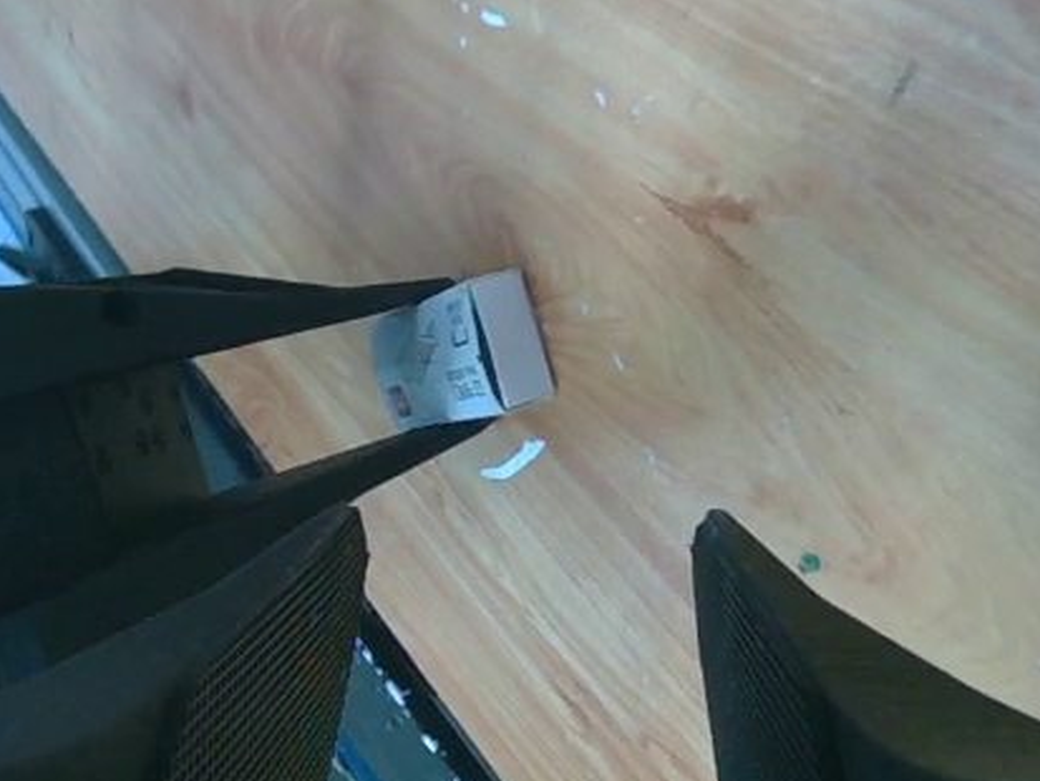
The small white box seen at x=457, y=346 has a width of 2.9 cm.
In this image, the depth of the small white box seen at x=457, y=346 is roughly 25.0 cm.
